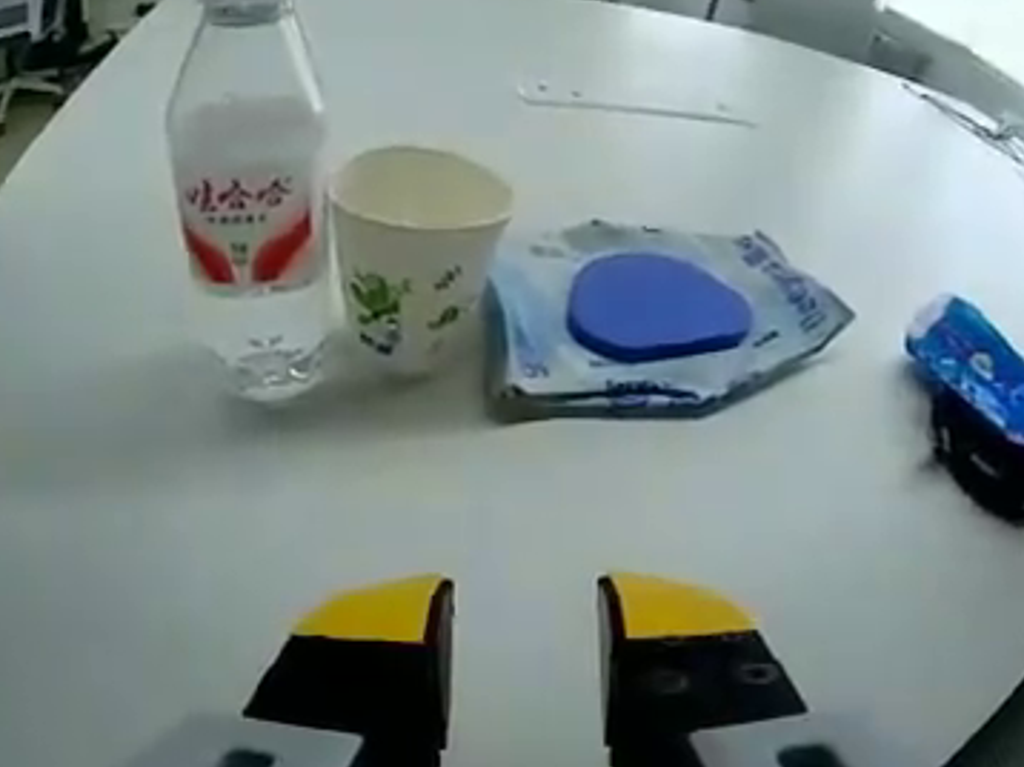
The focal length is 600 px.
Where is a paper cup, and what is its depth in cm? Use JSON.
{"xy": [419, 250], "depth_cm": 21.1}
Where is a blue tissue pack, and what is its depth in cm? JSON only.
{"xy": [988, 364], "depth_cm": 30.5}
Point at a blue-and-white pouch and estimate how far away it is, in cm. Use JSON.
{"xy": [659, 313], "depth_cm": 30.8}
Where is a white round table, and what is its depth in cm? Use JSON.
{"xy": [110, 493], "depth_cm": 18.3}
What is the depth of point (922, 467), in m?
0.27
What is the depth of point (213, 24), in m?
0.15
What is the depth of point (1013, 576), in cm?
21.5
